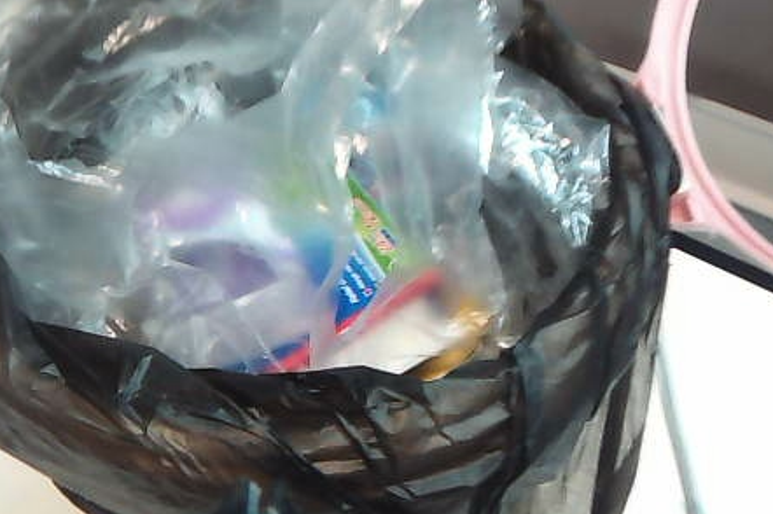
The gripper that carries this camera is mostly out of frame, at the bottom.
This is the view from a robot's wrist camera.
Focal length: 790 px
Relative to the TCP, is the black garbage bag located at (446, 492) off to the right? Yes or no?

yes

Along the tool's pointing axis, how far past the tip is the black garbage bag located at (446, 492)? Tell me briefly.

Something like 69 mm.

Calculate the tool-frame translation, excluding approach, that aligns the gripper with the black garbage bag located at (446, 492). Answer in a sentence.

Move the gripper 37 mm right and 86 mm down.

